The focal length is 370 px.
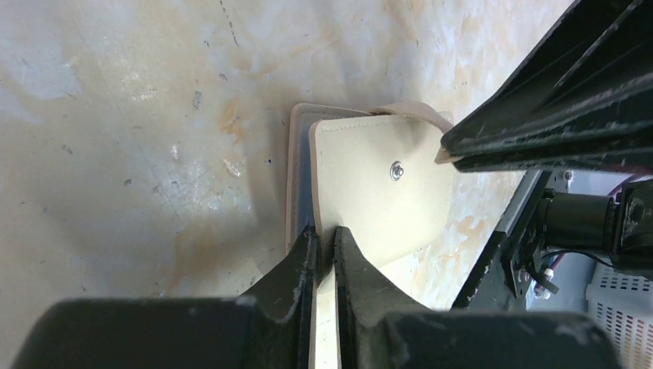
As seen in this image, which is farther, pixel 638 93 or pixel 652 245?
pixel 652 245

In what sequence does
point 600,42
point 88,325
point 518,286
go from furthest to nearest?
point 518,286 → point 600,42 → point 88,325

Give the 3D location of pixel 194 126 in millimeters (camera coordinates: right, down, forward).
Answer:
(-45, -19, 123)

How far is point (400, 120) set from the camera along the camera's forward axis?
0.16 meters

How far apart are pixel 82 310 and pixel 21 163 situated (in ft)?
0.27

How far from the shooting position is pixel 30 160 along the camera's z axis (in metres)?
0.09

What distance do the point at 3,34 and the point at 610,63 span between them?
0.17 meters

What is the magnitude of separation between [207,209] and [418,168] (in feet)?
0.33

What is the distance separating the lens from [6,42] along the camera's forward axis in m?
0.09

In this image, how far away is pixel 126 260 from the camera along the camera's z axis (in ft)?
0.36

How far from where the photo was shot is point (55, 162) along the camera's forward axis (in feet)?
0.32

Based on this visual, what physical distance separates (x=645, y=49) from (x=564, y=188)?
390 millimetres

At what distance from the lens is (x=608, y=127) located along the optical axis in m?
0.11

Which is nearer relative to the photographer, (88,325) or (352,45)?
(88,325)

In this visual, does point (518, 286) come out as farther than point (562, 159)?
Yes

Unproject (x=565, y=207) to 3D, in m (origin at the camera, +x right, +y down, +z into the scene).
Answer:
(0.244, 0.024, 0.368)

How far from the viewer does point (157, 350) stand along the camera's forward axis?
31mm

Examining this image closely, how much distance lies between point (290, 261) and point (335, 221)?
43 millimetres

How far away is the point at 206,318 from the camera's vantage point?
0.108 ft

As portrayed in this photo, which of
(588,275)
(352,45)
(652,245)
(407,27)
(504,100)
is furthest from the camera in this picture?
(588,275)

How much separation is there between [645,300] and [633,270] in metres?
0.36

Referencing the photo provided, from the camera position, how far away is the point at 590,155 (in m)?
0.12

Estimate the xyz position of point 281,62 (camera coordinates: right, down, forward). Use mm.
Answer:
(-18, -49, 146)
